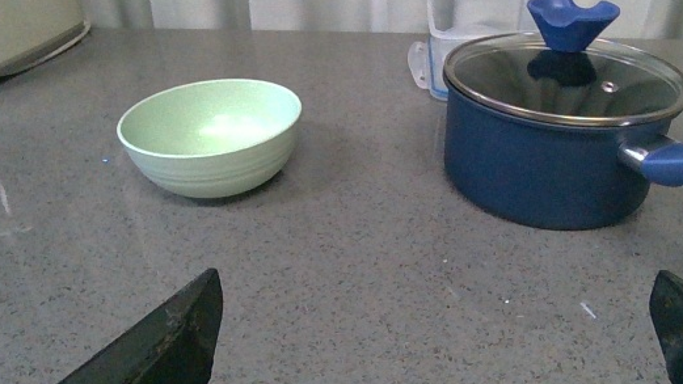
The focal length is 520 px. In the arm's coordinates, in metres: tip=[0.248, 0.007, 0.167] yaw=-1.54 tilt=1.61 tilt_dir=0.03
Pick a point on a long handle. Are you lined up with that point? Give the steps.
Long handle: pixel (669, 163)
Where the gripper would land if lowered vertically: below the picture
Gap right in the picture ≈ 0.153 m
Gap up in the picture ≈ 0.186 m
Picture right, in the arm's axes = (cos(yaw), sin(yaw)) = (cos(-1.54), sin(-1.54)) = (0.031, -1.000)
Picture up, in the arm's axes = (-sin(yaw), cos(yaw)) = (1.000, 0.031)
Move = gap right * picture right + gap up * picture up = 0.153 * (0.031, -1.000) + 0.186 * (1.000, 0.031) = (0.191, -0.147) m
Goal = tip + move = (0.248, 0.007) + (0.191, -0.147) = (0.439, -0.140) m
Length of the move = sqrt(0.191^2 + (-0.147)^2) = 0.241 m
Lined up (within 0.02 m)? 0.241 >= 0.02, so no
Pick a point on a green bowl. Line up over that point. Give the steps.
Green bowl: pixel (203, 139)
Where the gripper would land if lowered vertically: below the picture
Gap right in the picture ≈ -0.167 m
Gap up in the picture ≈ 0.326 m
Picture right, in the arm's axes = (cos(yaw), sin(yaw)) = (cos(-1.54), sin(-1.54)) = (0.031, -1.000)
Picture up, in the arm's axes = (-sin(yaw), cos(yaw)) = (1.000, 0.031)
Move = gap right * picture right + gap up * picture up = -0.167 * (0.031, -1.000) + 0.326 * (1.000, 0.031) = (0.321, 0.177) m
Goal = tip + move = (0.248, 0.007) + (0.321, 0.177) = (0.569, 0.184) m
Length of the move = sqrt(0.321^2 + 0.177^2) = 0.367 m
Lined up before moving (within 0.02 m)? 0.367 >= 0.02, so no
